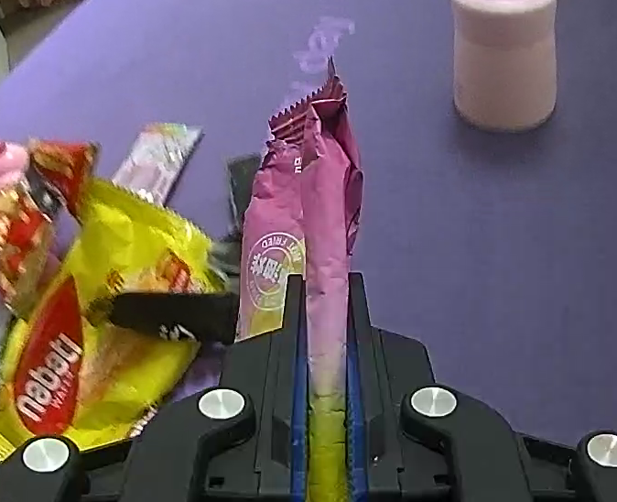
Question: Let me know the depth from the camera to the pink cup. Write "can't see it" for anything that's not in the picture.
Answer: about 0.225 m

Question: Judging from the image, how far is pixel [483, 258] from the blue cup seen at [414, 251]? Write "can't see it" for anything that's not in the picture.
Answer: can't see it

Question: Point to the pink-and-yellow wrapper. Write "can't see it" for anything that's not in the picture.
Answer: [310, 270]

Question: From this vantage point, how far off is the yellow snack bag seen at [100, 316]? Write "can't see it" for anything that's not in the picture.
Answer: about 0.208 m

